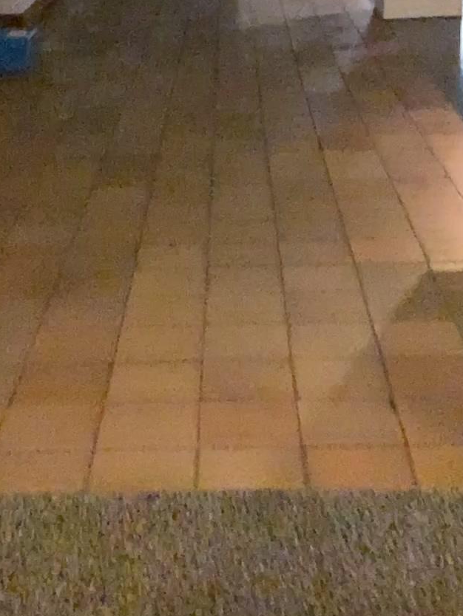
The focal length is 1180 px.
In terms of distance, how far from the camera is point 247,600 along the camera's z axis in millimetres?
2346

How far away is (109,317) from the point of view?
3.58m

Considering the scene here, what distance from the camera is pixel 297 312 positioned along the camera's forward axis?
3588mm

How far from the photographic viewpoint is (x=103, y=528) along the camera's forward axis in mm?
2554

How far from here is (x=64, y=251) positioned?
411 cm

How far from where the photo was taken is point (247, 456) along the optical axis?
282 centimetres

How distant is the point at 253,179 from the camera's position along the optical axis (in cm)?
483
